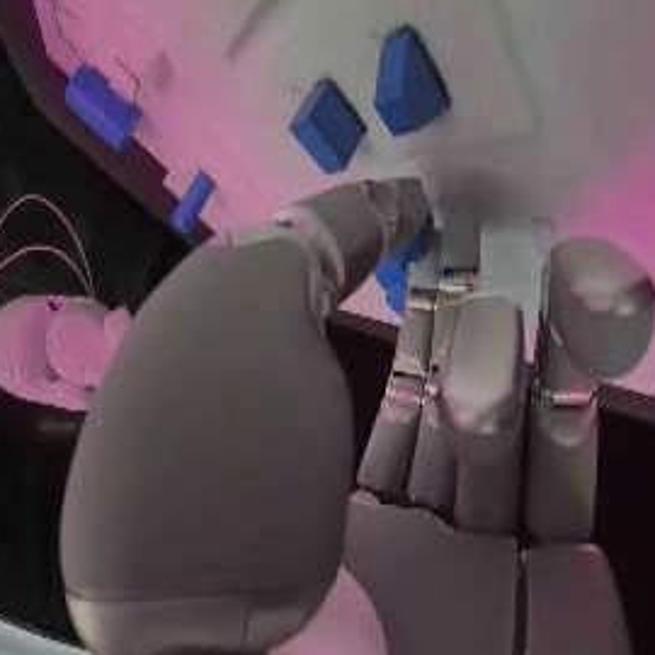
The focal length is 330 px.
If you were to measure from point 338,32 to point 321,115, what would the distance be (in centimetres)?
2.3

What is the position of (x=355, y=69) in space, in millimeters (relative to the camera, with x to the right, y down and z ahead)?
(8, -66, 92)

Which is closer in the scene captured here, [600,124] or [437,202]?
[600,124]

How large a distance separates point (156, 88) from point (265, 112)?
0.10 metres

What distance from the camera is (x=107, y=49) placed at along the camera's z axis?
0.449ft

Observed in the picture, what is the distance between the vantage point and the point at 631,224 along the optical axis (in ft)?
0.26

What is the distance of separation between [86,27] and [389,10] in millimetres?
183

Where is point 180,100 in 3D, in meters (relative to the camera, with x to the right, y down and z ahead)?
(-0.093, -0.112, 0.174)

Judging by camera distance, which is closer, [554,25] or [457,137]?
[554,25]

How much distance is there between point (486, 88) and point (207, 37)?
11.0 cm

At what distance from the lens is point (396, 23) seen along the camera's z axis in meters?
0.07

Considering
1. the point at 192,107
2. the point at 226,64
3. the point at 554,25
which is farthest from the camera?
the point at 192,107

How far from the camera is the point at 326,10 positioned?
0.264 ft

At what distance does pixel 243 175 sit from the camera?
0.702 feet

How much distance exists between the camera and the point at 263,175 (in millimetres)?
199

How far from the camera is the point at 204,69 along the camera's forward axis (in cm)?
13.7

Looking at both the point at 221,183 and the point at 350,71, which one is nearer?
the point at 350,71

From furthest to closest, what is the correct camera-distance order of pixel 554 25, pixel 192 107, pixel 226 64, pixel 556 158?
pixel 192 107, pixel 226 64, pixel 556 158, pixel 554 25

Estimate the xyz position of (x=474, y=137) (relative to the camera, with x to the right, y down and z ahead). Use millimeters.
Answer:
(46, -48, 90)

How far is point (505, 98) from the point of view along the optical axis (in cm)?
7.3

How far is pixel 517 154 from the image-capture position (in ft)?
0.29

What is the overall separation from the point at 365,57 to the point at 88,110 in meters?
0.23

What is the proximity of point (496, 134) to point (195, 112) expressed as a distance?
0.567 ft
